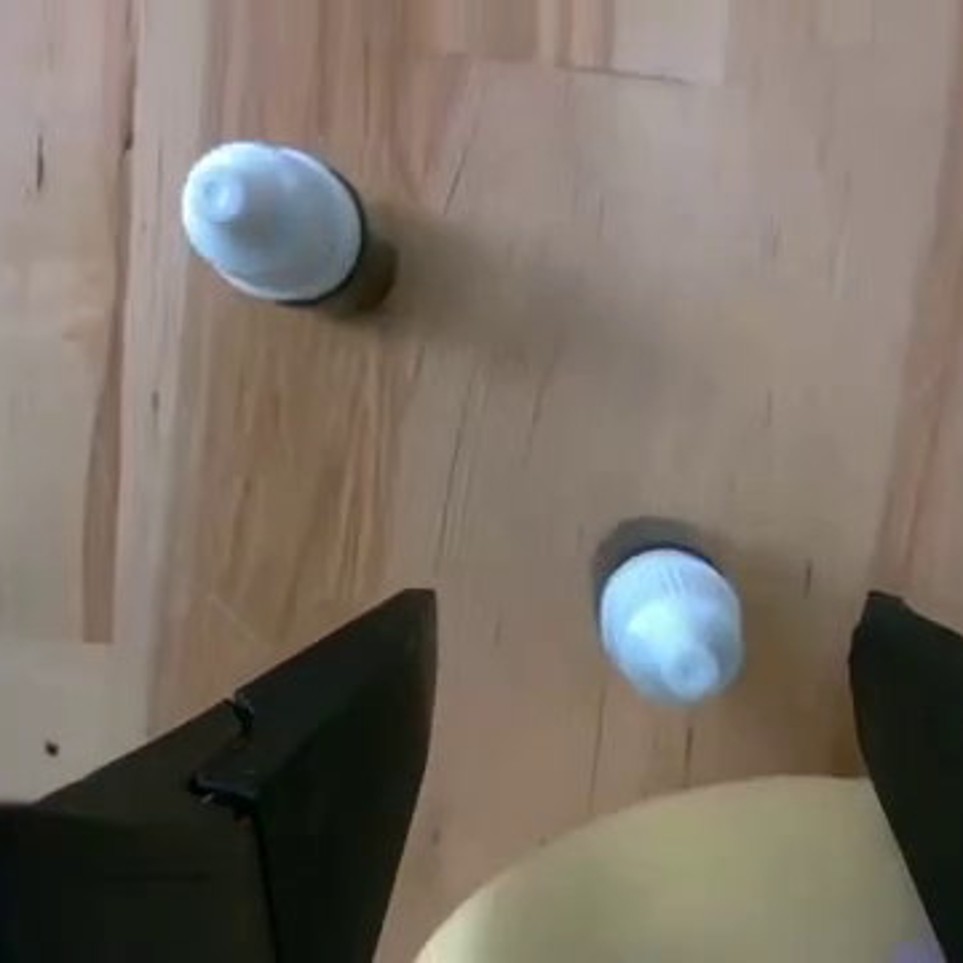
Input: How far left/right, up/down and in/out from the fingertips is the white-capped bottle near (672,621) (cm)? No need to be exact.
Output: Right: 0 cm, up: 1 cm, back: 1 cm
